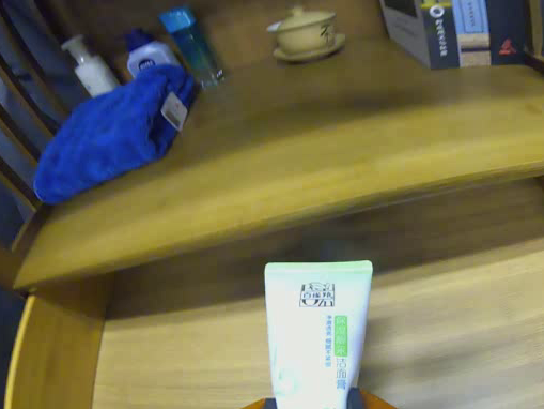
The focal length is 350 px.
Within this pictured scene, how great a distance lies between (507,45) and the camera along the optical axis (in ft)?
0.82

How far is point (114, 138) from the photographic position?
0.29 metres

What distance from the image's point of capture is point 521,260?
9.34 inches

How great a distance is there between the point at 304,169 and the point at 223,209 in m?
0.06

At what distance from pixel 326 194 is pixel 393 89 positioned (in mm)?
153

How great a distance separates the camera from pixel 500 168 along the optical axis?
0.564ft

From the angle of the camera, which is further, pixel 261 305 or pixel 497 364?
pixel 261 305

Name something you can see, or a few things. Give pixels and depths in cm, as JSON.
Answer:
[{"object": "drawer", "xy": [473, 334], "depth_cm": 20.9}, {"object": "tube", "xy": [316, 365], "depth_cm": 11.5}]

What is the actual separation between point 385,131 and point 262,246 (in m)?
0.18

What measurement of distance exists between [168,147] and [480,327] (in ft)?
1.06

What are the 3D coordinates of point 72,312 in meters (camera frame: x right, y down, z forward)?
(-0.215, 0.116, 0.309)

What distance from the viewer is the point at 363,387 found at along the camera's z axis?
0.21 metres

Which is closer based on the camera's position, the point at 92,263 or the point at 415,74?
the point at 92,263

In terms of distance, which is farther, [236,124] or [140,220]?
[236,124]

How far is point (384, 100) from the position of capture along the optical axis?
0.27m

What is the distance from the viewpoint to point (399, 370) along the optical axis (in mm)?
211

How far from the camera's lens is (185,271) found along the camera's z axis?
1.202ft

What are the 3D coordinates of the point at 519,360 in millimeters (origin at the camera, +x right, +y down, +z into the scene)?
(176, 120, 179)
